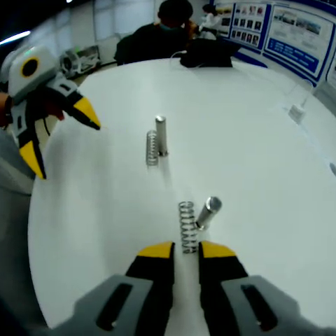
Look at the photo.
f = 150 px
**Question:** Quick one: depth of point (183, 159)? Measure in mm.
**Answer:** 189mm

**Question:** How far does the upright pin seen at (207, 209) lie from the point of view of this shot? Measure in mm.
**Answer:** 92mm

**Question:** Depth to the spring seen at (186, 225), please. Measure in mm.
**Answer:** 139mm

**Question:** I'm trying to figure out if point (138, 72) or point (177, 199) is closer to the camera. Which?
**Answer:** Point (177, 199)

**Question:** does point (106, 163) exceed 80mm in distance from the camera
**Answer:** Yes

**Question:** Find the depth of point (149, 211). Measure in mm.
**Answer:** 151mm

